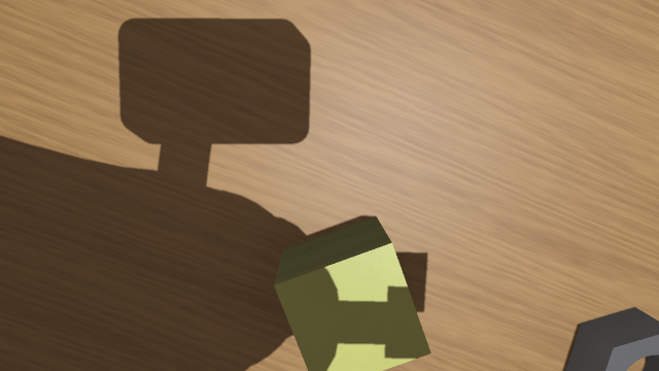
depth of the block @ 349,301 ... 5.5 inches
measured distance the block @ 349,301 to the point at 222,40 ... 4.0 inches
the point at 634,275 distance from viewpoint ... 7.2 inches
